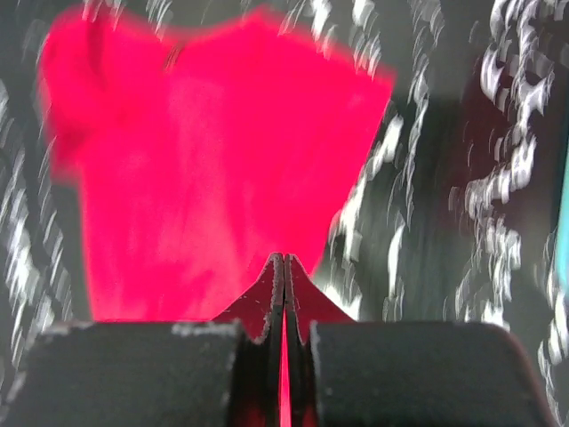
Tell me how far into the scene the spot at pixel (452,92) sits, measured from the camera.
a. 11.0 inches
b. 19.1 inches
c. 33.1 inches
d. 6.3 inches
a.
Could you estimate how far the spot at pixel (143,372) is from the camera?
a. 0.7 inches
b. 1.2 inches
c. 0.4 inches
b.
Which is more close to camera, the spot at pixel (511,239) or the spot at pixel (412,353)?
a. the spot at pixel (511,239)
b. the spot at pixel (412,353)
b.
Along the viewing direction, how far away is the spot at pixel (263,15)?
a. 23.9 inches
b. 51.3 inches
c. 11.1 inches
c.
